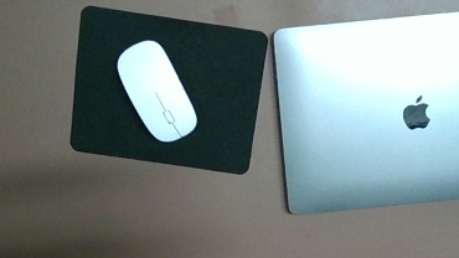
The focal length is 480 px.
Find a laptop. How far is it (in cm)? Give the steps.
Location: (419, 108)
Endpoints: (408, 17), (425, 201)
Span in the image = sqrt((425 - 408)^2 + (201 - 17)^2) = 185 px
True span ≈ 20.9 cm
Depth = focal length * true span / span in the image = 480 * 20.9 / 185 = 54.2 cm
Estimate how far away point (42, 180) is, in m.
0.554
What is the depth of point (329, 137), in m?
0.544
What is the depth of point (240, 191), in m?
0.560
